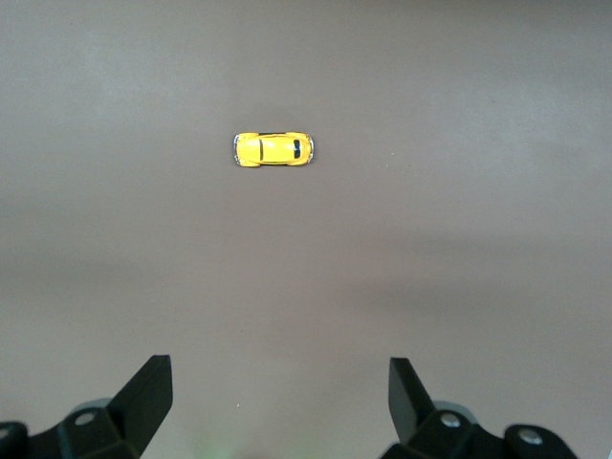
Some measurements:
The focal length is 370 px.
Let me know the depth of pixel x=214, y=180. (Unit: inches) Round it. 22
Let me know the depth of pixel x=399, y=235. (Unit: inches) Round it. 23
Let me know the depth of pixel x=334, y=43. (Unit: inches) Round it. 20
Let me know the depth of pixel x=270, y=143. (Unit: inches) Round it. 20
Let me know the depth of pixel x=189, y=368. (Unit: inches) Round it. 24
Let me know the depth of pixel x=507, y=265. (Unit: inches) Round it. 23
